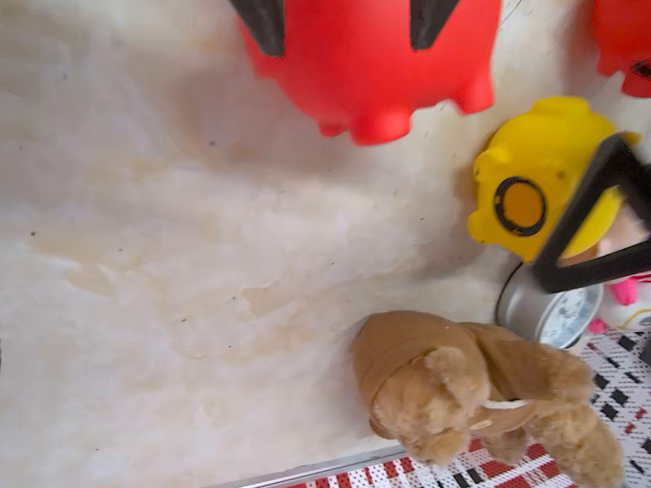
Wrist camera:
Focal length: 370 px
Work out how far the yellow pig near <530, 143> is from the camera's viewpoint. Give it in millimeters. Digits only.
260
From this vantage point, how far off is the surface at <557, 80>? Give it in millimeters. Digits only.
311
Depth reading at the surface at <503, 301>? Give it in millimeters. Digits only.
422
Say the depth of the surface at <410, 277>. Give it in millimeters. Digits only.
350
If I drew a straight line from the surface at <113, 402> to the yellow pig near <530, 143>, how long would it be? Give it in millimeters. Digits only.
352
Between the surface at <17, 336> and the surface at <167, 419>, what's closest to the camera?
surface at <17, 336>
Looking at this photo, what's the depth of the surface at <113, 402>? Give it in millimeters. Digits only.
285
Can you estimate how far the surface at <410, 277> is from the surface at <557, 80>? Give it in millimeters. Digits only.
212
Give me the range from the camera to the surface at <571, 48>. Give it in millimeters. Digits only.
301
